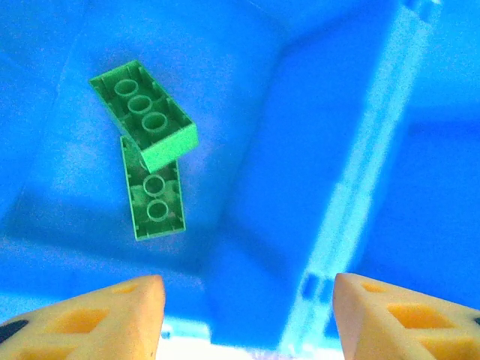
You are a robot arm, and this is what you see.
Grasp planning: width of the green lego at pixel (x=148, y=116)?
I'd put it at 3.2 cm.
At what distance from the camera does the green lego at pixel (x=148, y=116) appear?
About 15.5 cm.
